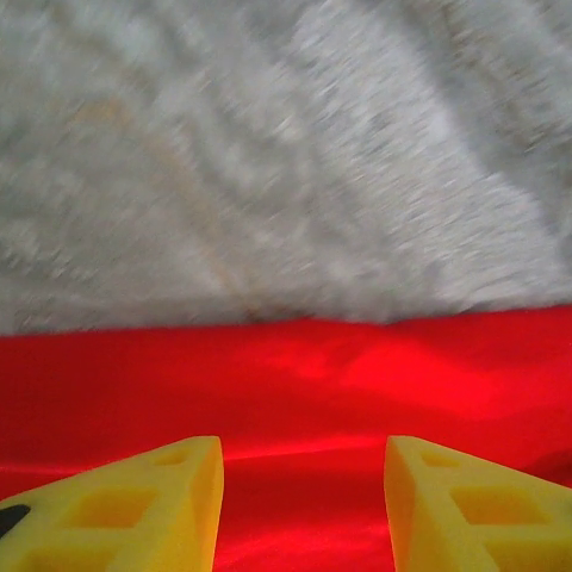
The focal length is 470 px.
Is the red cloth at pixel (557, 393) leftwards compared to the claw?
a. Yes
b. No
b. No
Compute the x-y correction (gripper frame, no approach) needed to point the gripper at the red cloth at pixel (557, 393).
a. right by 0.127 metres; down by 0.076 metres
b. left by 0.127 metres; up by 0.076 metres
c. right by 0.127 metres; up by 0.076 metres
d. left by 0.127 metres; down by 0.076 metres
a. right by 0.127 metres; down by 0.076 metres
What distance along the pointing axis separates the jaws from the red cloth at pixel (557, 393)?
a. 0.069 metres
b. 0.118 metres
b. 0.118 metres
